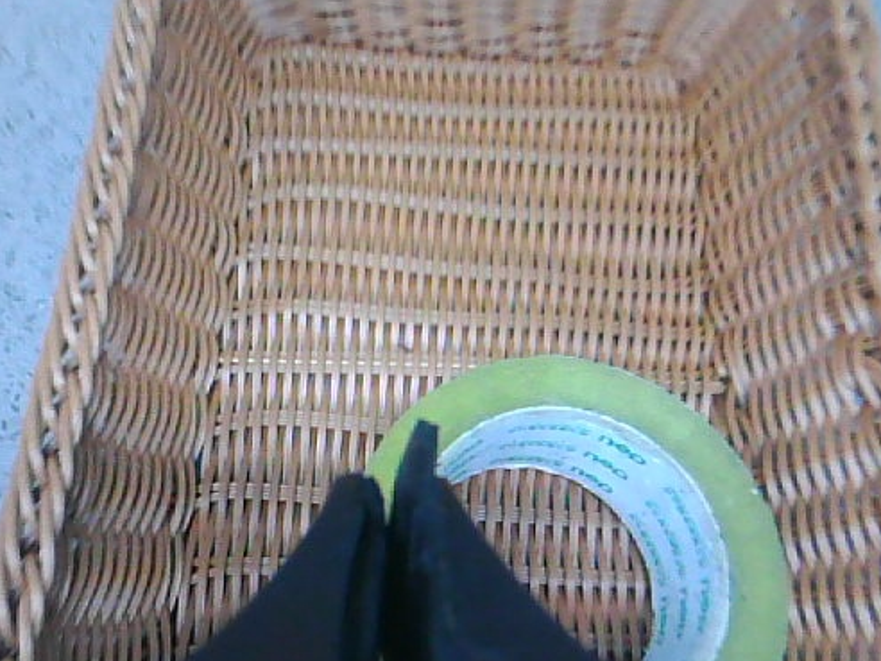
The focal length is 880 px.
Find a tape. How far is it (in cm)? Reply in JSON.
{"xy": [581, 420], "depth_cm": 23.6}
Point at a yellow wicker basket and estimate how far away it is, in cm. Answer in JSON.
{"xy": [382, 172], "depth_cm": 32.7}
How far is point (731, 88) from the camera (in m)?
0.326
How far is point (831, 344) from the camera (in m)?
0.265
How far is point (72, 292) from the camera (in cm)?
23.9
